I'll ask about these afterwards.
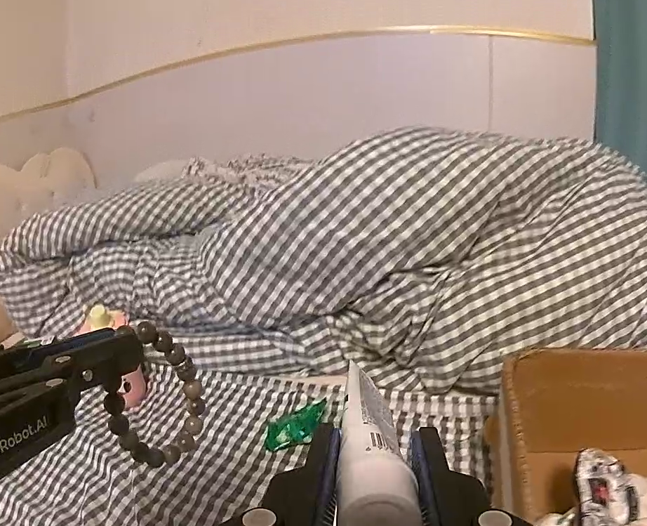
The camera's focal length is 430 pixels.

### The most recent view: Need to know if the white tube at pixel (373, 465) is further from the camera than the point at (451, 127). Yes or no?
No

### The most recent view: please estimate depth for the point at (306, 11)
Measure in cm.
About 123.5 cm

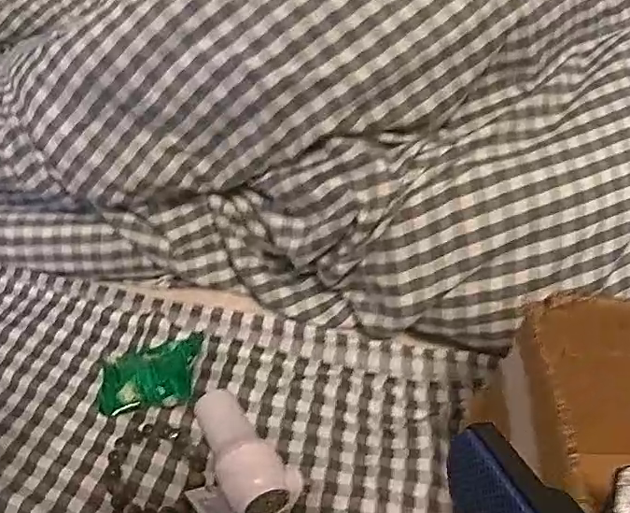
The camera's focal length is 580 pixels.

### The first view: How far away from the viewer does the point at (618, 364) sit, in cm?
About 34.1 cm

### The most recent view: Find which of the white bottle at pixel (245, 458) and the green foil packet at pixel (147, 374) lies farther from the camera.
The green foil packet

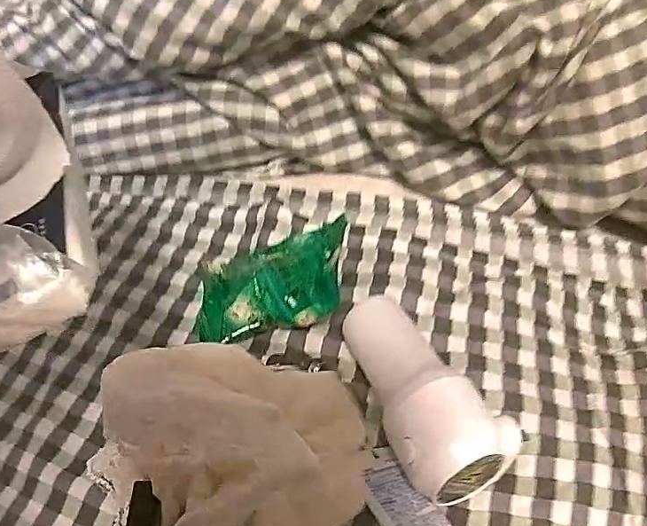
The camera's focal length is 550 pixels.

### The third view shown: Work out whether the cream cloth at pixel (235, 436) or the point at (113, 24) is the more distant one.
The point at (113, 24)

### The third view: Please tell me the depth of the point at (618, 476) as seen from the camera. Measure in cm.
About 20.5 cm

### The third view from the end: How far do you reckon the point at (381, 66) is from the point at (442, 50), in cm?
About 19.2 cm

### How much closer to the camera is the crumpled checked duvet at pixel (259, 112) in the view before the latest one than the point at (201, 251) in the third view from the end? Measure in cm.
21.2 cm

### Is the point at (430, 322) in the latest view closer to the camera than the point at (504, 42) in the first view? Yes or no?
Yes

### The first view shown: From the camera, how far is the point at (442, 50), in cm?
About 116.0 cm

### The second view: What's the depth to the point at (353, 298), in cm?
About 49.4 cm

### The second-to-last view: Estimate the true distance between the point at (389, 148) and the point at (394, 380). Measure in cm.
About 18.2 cm

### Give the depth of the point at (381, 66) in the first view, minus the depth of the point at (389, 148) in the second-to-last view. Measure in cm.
78.9 cm

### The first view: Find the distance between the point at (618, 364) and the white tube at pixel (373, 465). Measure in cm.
About 37.2 cm

